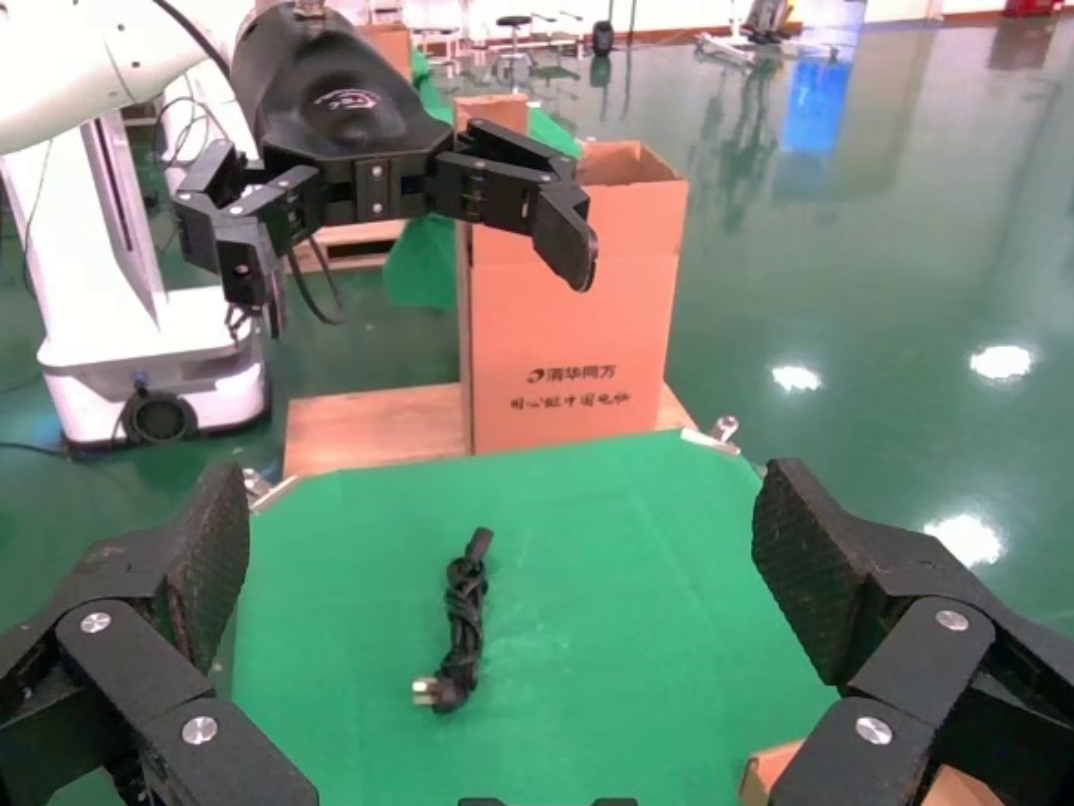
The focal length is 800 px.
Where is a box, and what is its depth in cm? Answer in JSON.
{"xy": [560, 347], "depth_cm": 150.1}
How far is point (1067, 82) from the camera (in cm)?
401.8
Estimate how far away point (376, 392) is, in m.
2.235
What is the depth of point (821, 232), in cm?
258.2
